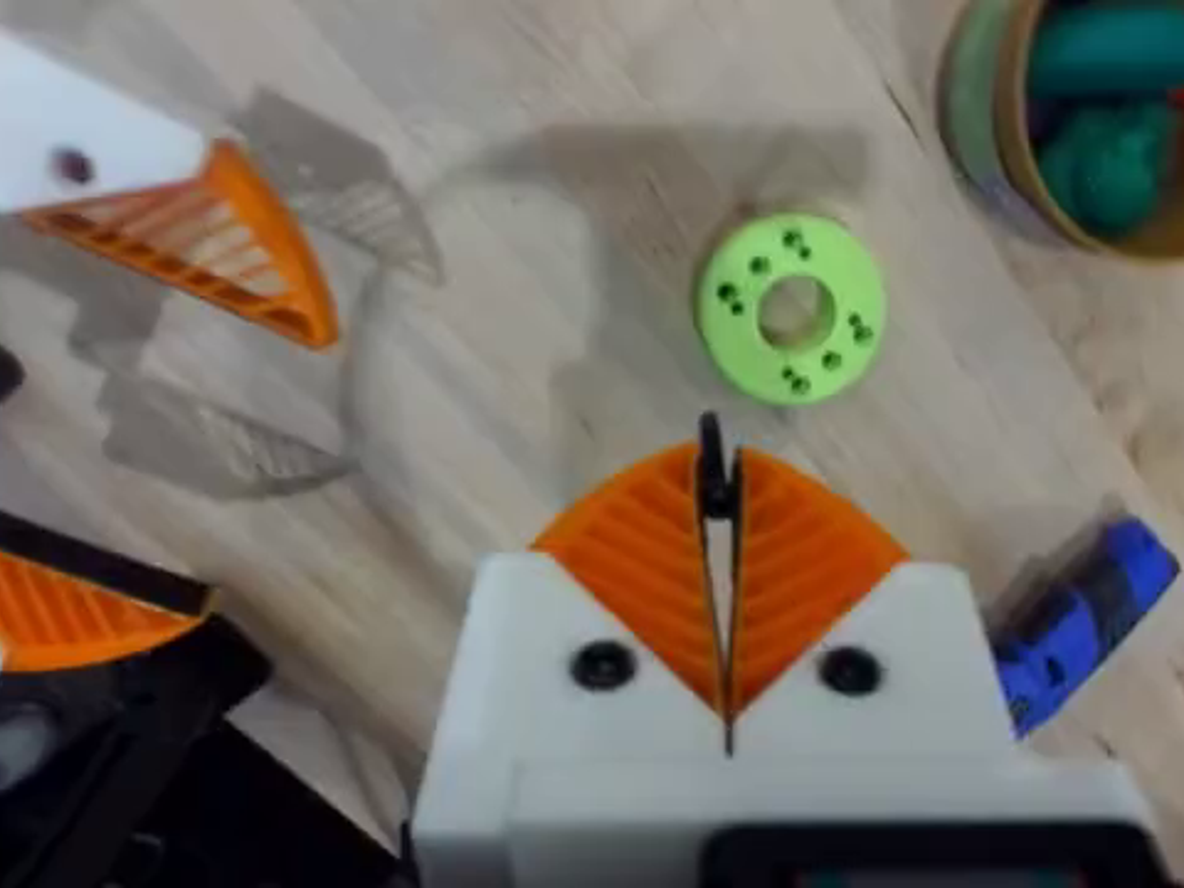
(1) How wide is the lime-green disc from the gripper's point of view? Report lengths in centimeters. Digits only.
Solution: 8.9
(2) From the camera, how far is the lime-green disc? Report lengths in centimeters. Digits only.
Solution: 41.8
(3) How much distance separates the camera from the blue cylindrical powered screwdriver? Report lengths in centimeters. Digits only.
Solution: 48.0
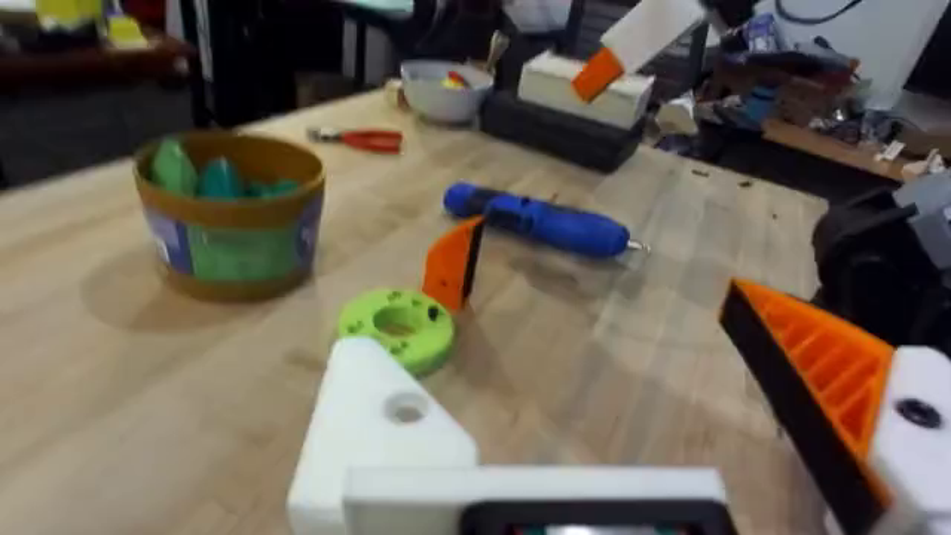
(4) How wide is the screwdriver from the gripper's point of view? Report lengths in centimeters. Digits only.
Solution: 4.1
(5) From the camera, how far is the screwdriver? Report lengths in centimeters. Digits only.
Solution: 56.5
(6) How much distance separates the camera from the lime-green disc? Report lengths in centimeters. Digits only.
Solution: 43.3
